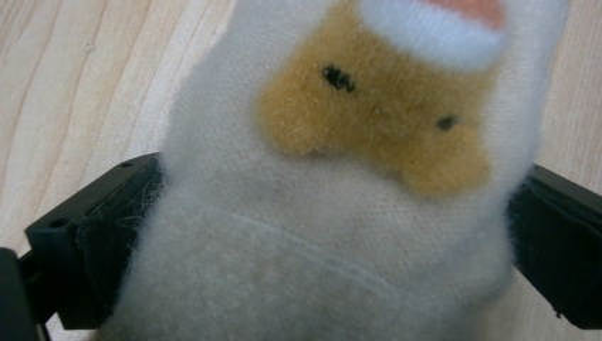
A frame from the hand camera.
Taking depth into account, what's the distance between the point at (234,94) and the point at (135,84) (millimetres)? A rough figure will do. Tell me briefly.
A straight line from the point at (234,94) to the point at (135,84) would be 59mm long.

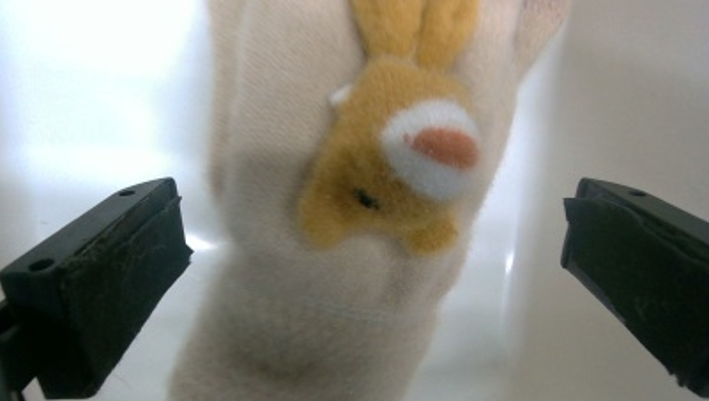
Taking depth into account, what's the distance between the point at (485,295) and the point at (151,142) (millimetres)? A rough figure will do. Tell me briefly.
A straight line from the point at (485,295) to the point at (151,142) would be 139mm long.

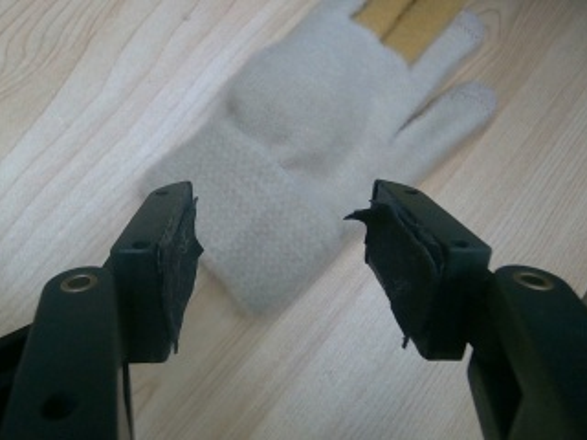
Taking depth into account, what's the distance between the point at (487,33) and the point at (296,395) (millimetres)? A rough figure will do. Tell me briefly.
A straight line from the point at (487,33) to the point at (296,395) would be 215mm long.

